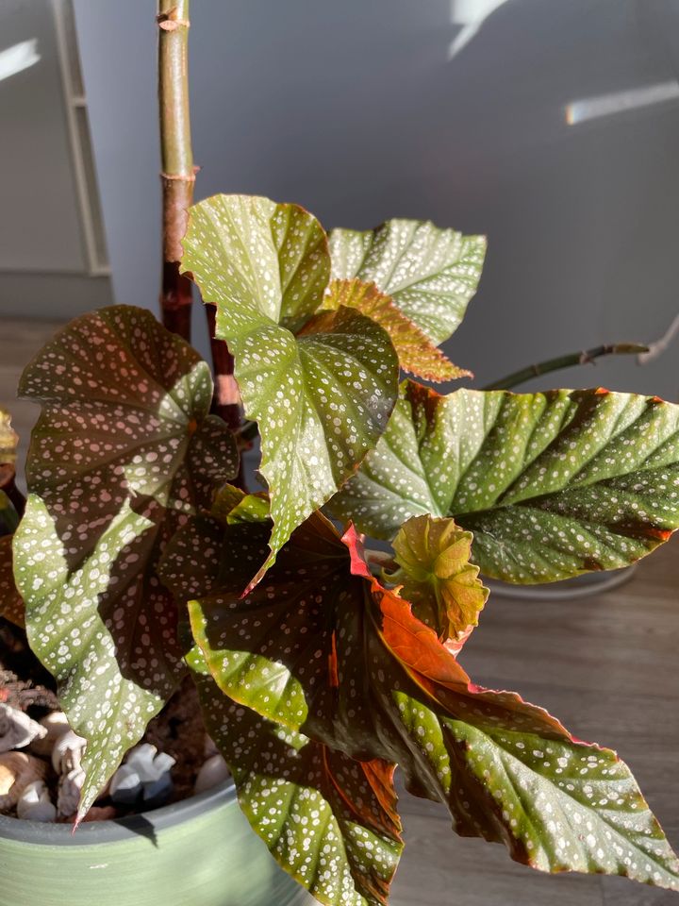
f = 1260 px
camera-to-point 446,765 distance: 37 centimeters
range the decorative pebble near 142,777 to the green leaf with white spots near 112,517: 10 centimeters
point 572,519 camera depth: 42 centimeters
Distance (point 572,519, point 365,138): 24 centimeters
distance between point 446,765 and point 181,189: 21 centimeters
nearest to cam (the decorative pebble near 142,777|point 365,138): the decorative pebble near 142,777
